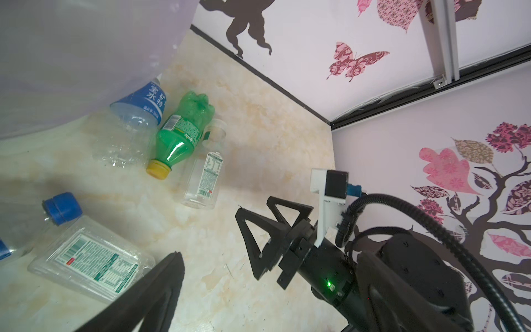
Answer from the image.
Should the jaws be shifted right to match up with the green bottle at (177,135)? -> Nope
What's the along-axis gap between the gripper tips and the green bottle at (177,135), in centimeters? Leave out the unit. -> 21.9
